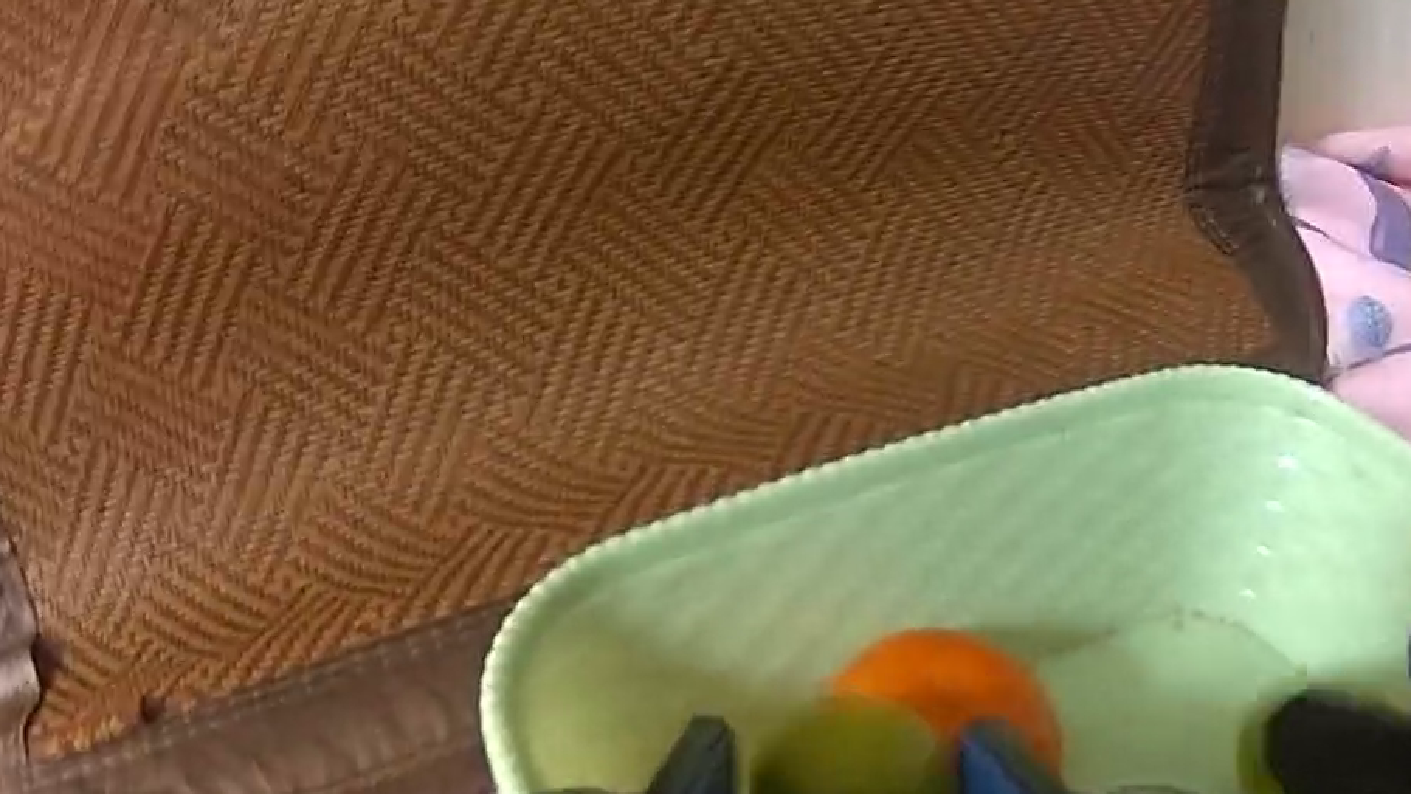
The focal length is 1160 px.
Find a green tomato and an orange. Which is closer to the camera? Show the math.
Green tomato: pixel (856, 785), depth ≈ 14.4 cm
Orange: pixel (943, 673), depth ≈ 17.7 cm
Comparison: 14.4 < 17.7
Answer: green tomato
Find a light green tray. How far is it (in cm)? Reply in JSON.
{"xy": [1193, 548], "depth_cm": 22.3}
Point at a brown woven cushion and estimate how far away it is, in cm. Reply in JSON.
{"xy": [374, 8], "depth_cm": 18.6}
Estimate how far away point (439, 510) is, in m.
0.238
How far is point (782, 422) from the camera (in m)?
0.268
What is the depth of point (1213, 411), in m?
0.217
